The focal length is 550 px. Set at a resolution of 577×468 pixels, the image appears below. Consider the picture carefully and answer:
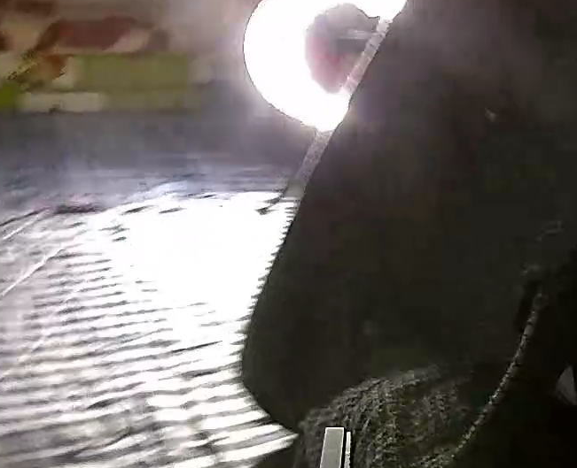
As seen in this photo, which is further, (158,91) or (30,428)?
(158,91)

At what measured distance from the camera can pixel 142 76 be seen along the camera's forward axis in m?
1.512

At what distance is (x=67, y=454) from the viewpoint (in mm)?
463

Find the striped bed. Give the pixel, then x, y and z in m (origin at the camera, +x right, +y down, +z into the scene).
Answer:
(21, 371), at (-0.303, 0.142, 0.545)

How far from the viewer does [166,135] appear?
4.392 feet

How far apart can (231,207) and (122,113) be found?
0.682m

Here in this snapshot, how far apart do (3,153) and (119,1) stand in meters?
0.905

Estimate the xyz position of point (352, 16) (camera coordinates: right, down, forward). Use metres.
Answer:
(0.100, -0.381, 0.893)

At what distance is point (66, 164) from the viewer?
1.099m

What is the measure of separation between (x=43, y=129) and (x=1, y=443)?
102.3 centimetres

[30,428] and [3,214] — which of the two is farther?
[3,214]

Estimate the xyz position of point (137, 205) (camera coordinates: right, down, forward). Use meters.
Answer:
(-0.270, -0.054, 0.953)

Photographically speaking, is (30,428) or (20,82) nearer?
(30,428)

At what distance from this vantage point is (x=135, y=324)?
653mm

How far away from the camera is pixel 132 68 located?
1493 mm

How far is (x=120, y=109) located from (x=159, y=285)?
0.944m

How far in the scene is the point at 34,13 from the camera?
1.384 m

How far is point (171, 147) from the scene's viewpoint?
1.262 m
